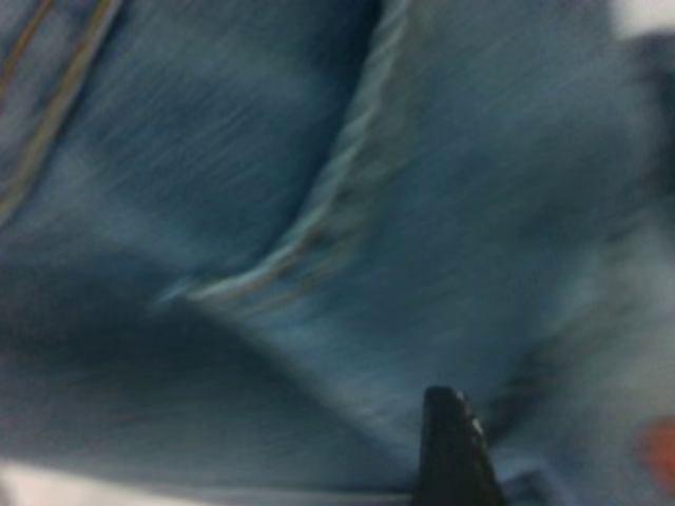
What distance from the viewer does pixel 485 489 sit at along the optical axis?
0.286ft
